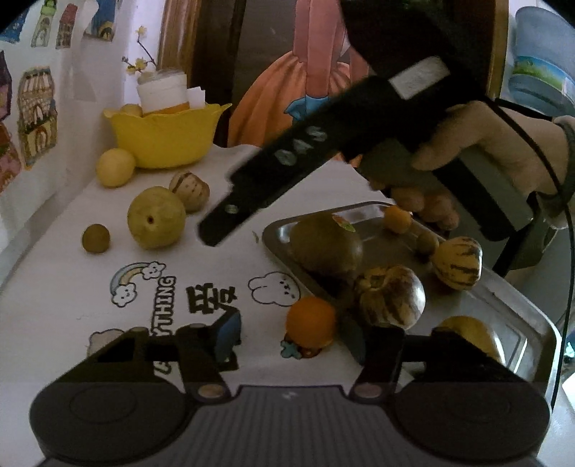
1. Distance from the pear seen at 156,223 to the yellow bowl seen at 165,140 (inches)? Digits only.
8.0
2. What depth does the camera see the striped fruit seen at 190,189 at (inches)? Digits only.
10.3
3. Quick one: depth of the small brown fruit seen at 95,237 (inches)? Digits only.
7.6
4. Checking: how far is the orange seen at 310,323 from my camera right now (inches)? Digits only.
6.0
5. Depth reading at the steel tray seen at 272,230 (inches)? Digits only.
10.0
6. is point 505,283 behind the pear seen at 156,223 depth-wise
Yes
